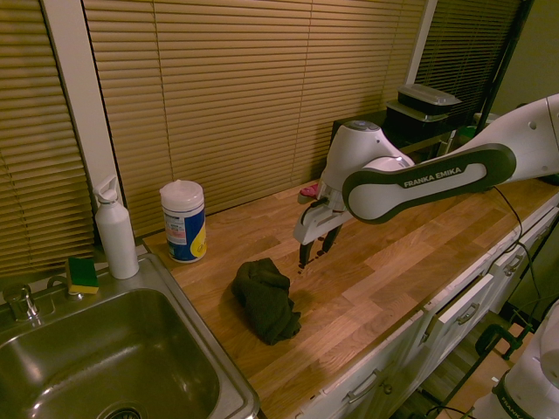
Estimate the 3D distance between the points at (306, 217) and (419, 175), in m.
0.246
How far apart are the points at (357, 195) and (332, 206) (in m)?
0.147
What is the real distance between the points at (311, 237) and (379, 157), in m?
0.217
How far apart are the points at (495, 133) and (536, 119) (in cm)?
5.1
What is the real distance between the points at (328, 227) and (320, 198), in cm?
7.5
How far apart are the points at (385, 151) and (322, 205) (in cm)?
16.7
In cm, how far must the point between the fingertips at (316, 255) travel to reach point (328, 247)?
4.1
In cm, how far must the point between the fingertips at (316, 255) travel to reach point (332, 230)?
7.3
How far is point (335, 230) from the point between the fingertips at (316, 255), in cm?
8.0
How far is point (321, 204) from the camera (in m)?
0.720
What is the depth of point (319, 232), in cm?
75.7
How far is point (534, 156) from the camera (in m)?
0.482
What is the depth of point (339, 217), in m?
0.791
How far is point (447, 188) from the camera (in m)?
0.525
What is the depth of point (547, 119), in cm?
46.9
